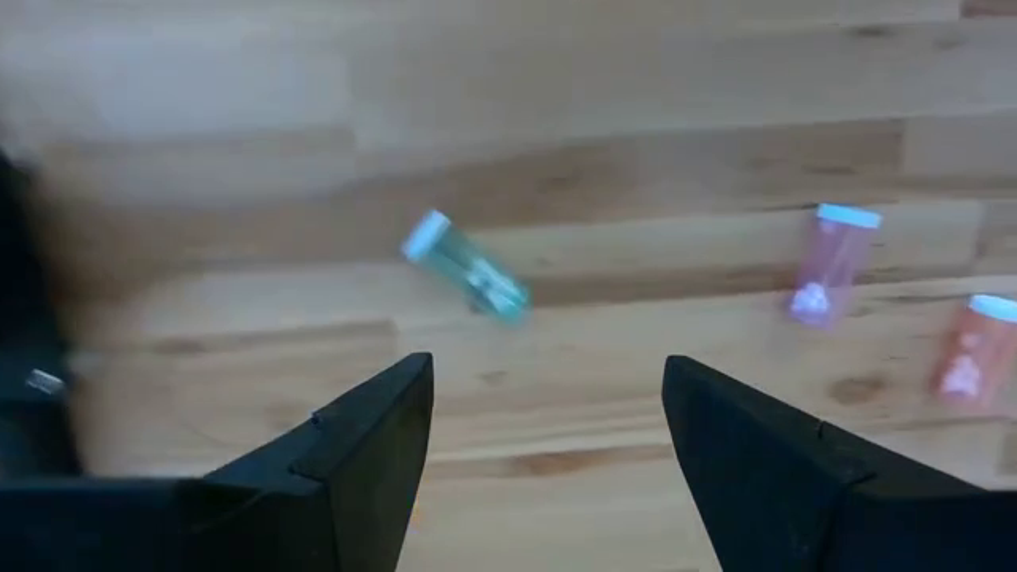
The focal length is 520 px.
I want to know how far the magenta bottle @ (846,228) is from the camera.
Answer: about 27 cm
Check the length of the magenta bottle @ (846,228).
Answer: about 7 cm
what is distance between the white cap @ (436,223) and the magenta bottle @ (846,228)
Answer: about 22 cm
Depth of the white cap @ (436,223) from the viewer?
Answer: about 26 cm
